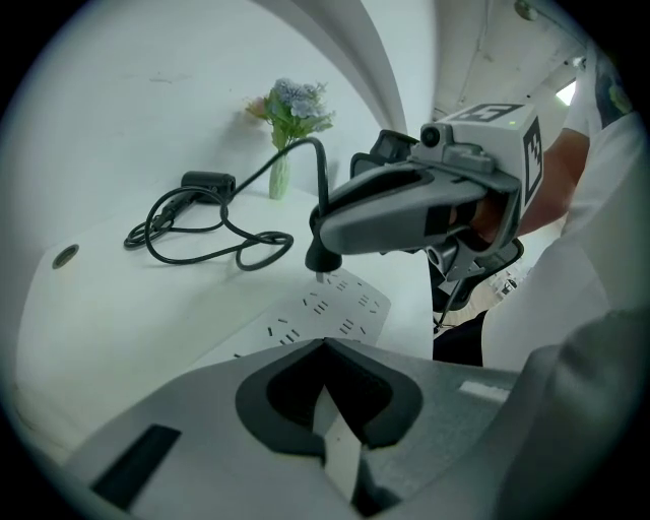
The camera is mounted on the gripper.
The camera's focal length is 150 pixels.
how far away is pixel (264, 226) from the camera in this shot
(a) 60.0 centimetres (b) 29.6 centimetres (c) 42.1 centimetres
b
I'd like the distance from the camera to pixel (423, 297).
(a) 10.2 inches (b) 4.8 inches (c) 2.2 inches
a
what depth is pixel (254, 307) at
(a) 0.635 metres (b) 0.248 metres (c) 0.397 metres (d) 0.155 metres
d
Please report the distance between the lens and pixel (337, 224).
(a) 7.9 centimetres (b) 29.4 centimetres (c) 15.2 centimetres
a
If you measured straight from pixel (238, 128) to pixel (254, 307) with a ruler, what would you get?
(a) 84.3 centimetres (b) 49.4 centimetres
b
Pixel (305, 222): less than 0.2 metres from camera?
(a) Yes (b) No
b
